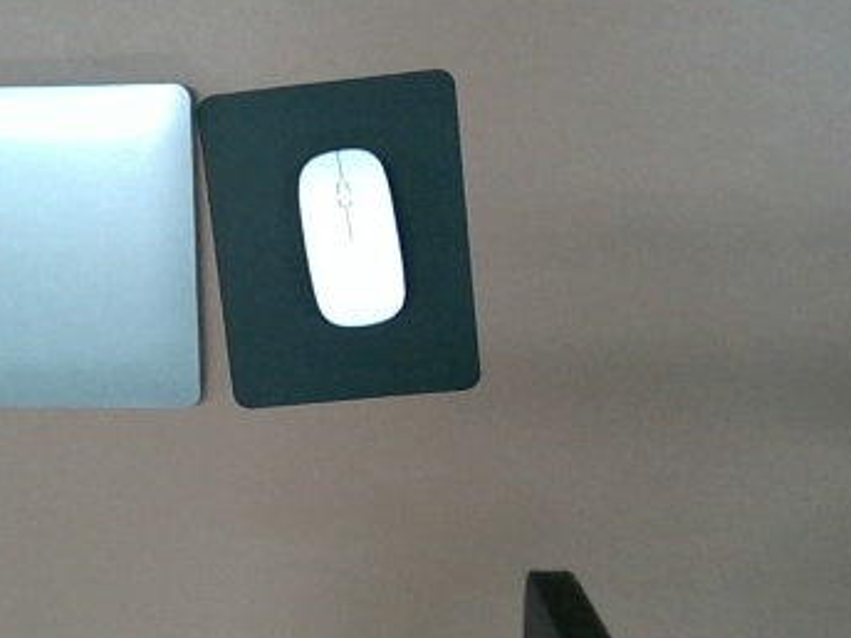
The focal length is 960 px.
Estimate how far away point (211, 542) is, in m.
0.660
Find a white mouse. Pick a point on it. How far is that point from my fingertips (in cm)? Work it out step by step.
Where the fingertips would meet: pixel (242, 620), depth: about 16.4 cm
White mouse: pixel (347, 199), depth: about 60.1 cm
Forward = object depth - fingertip depth = 60.1 - 16.4 = 43.7 cm
Right of the fingertips: about 3.9 cm
Down from the fingertips: about -9.9 cm
Straight-line distance = sqrt(forward^2 + right^2 + down^2) = sqrt(43.7^2 + 3.9^2 + (-9.9)^2) = 45.0 cm
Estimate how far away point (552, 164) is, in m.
0.609
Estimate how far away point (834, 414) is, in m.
0.622
